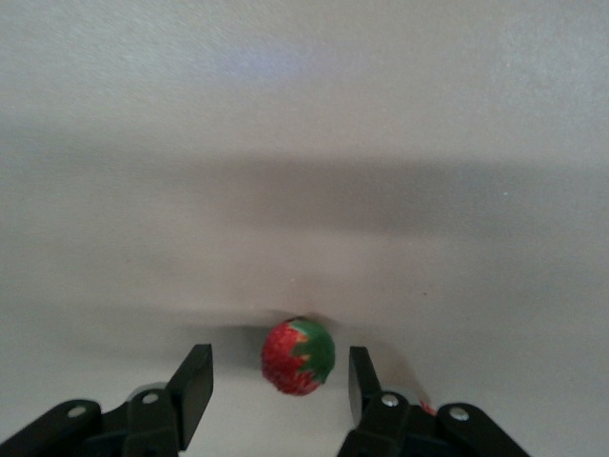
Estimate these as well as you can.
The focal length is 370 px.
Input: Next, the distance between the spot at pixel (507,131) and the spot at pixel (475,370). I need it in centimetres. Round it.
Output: 12
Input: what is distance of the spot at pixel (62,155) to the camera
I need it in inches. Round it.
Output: 6
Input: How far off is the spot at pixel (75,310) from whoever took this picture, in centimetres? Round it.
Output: 17
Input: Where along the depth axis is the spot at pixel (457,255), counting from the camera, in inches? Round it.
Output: 6
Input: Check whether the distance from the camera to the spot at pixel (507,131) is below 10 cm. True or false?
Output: False.
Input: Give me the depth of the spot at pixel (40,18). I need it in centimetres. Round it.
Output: 13
